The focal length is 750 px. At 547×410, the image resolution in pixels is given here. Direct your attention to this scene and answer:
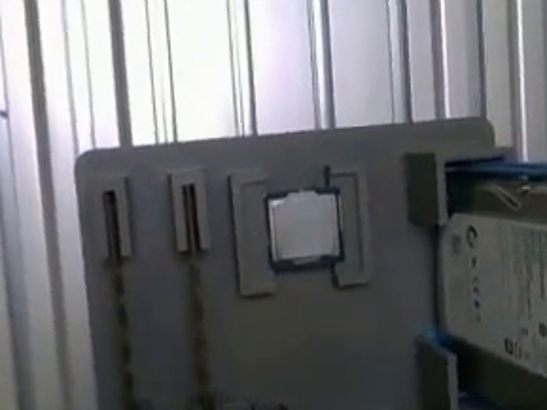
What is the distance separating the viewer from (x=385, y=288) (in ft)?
1.23

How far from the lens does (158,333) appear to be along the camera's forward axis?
356 millimetres

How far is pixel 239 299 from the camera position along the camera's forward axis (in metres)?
0.36

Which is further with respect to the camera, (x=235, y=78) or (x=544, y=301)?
(x=235, y=78)

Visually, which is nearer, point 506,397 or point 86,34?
point 506,397

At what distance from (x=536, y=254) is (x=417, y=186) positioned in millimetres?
83

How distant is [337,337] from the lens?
37.3 cm

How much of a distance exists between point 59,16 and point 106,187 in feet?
0.29

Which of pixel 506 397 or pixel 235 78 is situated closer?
pixel 506 397

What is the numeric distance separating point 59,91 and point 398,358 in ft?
0.69

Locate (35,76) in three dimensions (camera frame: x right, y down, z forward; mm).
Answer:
(-114, -62, 349)

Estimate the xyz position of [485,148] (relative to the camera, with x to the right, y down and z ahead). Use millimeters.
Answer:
(103, -28, 380)

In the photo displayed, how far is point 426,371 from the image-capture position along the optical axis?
1.218ft

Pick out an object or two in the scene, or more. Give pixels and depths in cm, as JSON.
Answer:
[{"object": "flat grey plastic tray", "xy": [347, 363], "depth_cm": 37.5}]

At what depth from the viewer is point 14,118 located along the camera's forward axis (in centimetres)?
34.8

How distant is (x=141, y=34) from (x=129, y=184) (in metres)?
0.07

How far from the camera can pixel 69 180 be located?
13.95 inches

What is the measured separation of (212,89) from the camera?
36.4cm
